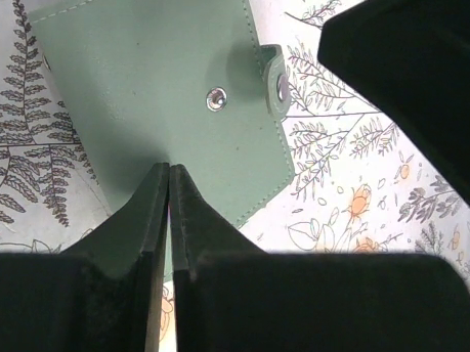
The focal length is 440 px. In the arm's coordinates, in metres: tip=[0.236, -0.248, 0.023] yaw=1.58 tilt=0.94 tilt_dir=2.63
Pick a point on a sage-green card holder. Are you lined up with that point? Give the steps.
Sage-green card holder: pixel (172, 84)
Where the gripper would land if lowered vertically: (169, 172)
Error right in the picture: about 0.001 m
Error up in the picture: about 0.030 m
Picture right, in the arm's axes = (cos(yaw), sin(yaw)) = (cos(1.58), sin(1.58)) = (-0.009, 1.000)
Picture up, in the arm's axes = (-sin(yaw), cos(yaw)) = (-1.000, -0.009)
Move = error right * picture right + error up * picture up = 0.001 * (-0.009, 1.000) + 0.030 * (-1.000, -0.009) = (-0.030, 0.001) m
Goal = tip + move = (0.236, -0.248) + (-0.030, 0.001) = (0.206, -0.247) m
Distance to move = sqrt((-0.030)^2 + 0.001^2) = 0.030 m
Lined up (within 0.02 m)? 0.030 >= 0.02, so no
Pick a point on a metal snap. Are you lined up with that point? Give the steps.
Metal snap: pixel (217, 99)
Where the gripper would land if lowered vertically: (169, 172)
Error right in the picture: about 0.021 m
Error up in the picture: about 0.024 m
Picture right, in the arm's axes = (cos(yaw), sin(yaw)) = (cos(1.58), sin(1.58)) = (-0.009, 1.000)
Picture up, in the arm's axes = (-sin(yaw), cos(yaw)) = (-1.000, -0.009)
Move = error right * picture right + error up * picture up = 0.021 * (-0.009, 1.000) + 0.024 * (-1.000, -0.009) = (-0.024, 0.021) m
Goal = tip + move = (0.236, -0.248) + (-0.024, 0.021) = (0.212, -0.227) m
Distance to move = sqrt((-0.024)^2 + 0.021^2) = 0.032 m
Lined up (within 0.02 m)? 0.032 >= 0.02, so no
